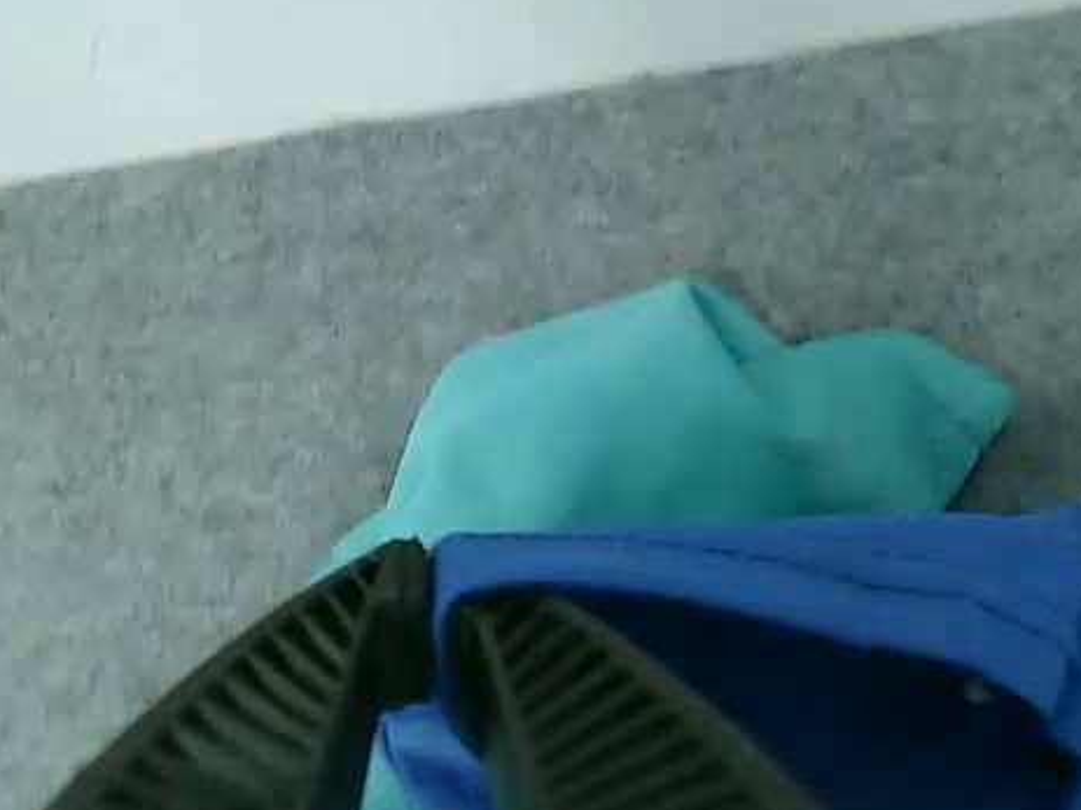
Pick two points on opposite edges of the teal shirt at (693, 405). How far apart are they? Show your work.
Actual size ≈ 16.3 cm
Edges: (411, 431), (992, 378)
Size in the image = √((992 − 411)² + (431 − 378)²) = 583 px
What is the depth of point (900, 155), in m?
0.337
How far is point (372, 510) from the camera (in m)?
0.316
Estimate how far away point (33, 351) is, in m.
0.357
